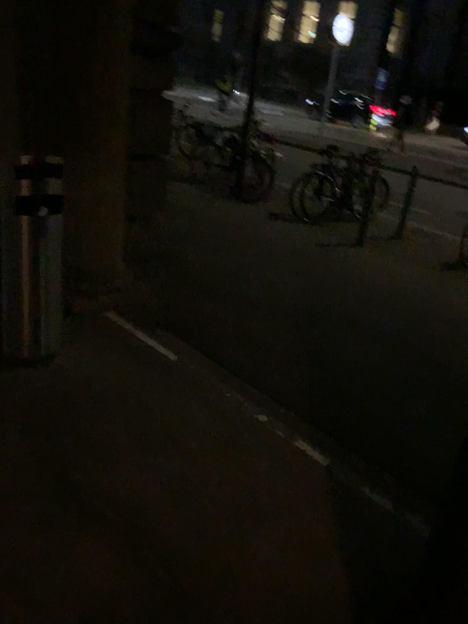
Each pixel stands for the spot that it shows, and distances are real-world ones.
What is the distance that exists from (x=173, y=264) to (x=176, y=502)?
3.20 meters

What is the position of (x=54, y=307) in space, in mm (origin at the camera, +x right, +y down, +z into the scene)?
(-894, -24, 2673)

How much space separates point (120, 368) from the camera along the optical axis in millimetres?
2889

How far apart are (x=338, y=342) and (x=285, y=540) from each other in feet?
7.32

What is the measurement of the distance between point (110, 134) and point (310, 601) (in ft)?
8.47

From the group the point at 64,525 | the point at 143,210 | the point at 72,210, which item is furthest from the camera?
the point at 143,210

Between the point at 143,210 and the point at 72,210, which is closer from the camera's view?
the point at 72,210

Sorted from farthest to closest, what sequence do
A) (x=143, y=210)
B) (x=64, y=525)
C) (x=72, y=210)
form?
1. (x=143, y=210)
2. (x=72, y=210)
3. (x=64, y=525)

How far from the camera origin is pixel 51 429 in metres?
2.32

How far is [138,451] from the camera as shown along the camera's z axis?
227 centimetres

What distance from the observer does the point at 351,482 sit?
2.28m

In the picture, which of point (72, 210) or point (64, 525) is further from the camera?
point (72, 210)

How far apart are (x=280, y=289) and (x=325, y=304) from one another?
0.44 meters

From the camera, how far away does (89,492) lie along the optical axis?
2014 millimetres

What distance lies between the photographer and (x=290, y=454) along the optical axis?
2401 millimetres

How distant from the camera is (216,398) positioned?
2744 mm

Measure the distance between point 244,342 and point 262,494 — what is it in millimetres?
1714

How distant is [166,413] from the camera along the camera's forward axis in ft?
8.38

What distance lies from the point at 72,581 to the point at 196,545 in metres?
0.42

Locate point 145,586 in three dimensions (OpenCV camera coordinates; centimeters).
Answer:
(-28, 86, 168)

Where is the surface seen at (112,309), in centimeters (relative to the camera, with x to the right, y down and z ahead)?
(-80, -1, 353)

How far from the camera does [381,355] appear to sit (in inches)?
154
